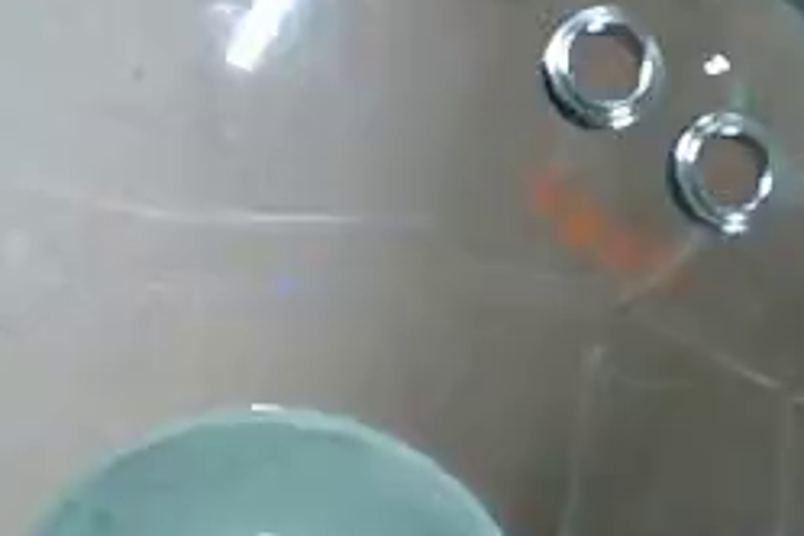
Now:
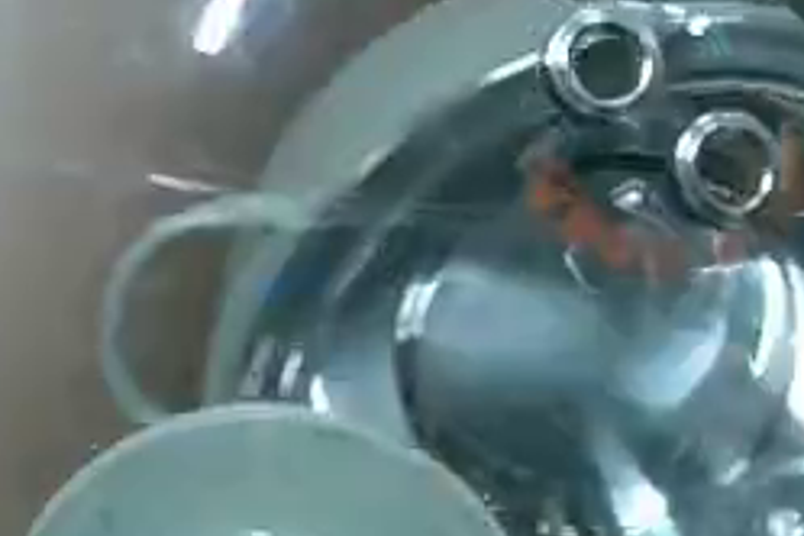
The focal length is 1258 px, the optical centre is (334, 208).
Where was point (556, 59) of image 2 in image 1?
moved
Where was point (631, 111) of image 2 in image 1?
moved
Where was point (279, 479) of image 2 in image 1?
moved
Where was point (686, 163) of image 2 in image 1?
moved
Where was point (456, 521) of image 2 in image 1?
moved
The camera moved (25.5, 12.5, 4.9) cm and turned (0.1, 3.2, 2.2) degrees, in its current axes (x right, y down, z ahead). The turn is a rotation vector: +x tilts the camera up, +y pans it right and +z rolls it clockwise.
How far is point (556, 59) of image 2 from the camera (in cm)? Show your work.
In image 1: it moved, so can't triangulate
Depth ≈ 19.8 cm
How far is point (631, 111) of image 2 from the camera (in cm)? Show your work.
In image 1: it moved, so can't triangulate
Depth ≈ 20.2 cm
